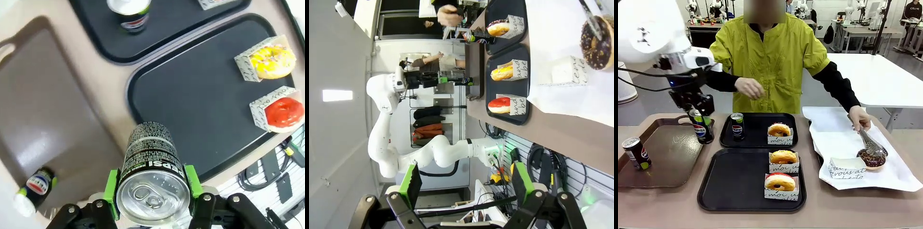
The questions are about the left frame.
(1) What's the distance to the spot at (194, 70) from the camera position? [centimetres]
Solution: 33.2 centimetres
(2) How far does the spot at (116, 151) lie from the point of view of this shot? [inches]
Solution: 14.0 inches
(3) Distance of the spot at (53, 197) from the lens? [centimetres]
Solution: 37.6 centimetres
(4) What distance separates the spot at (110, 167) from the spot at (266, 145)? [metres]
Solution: 0.346 metres
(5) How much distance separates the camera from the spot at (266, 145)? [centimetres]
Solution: 37.3 centimetres
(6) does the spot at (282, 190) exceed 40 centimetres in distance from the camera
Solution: yes
